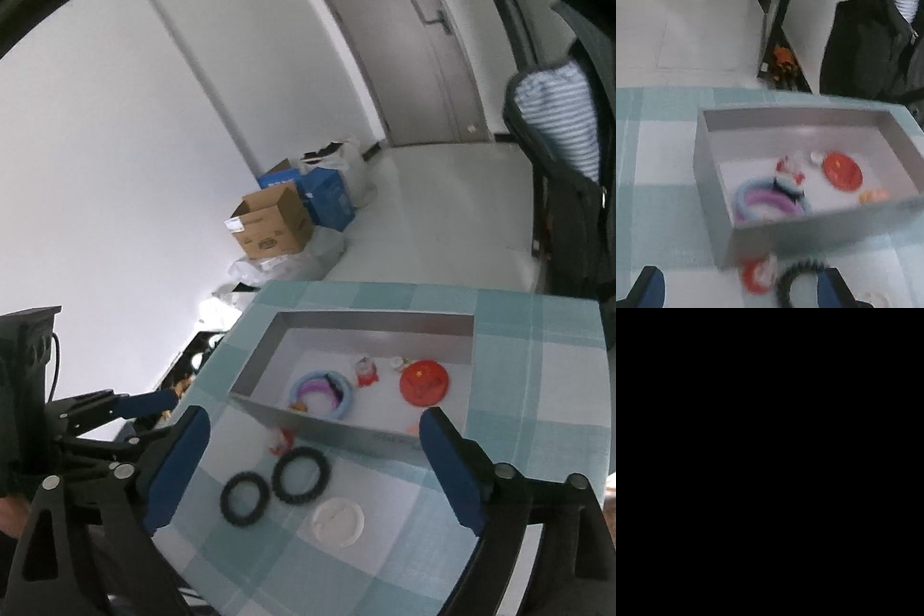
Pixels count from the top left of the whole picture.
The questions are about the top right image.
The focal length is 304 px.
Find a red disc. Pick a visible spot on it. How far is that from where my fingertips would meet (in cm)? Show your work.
Where the fingertips would meet: at (738, 278), depth ≈ 13.1 cm
Red disc: at (842, 170), depth ≈ 27.4 cm
Forward = object depth − fingertip depth = 27.4 − 13.1 = 14.3 cm
Right of the fingertips ≈ 9.7 cm
Down from the fingertips ≈ -6.2 cm
Distance = √(forward² + right² + down²) = √(14.3² + 9.7² + (-6.2)²) = 18.4 cm
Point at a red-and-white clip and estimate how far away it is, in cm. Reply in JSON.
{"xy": [757, 275], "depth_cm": 19.8}
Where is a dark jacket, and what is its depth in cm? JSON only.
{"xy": [907, 22], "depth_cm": 33.0}
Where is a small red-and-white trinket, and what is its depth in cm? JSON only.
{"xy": [791, 169], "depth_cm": 26.6}
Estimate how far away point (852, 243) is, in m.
0.237
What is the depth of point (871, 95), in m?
0.455
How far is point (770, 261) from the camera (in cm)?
19.5
